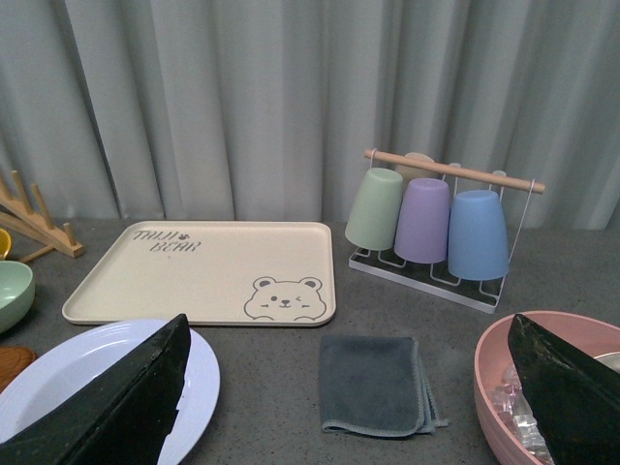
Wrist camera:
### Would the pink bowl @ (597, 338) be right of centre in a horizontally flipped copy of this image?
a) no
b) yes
a

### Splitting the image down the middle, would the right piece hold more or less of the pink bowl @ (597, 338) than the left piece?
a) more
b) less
a

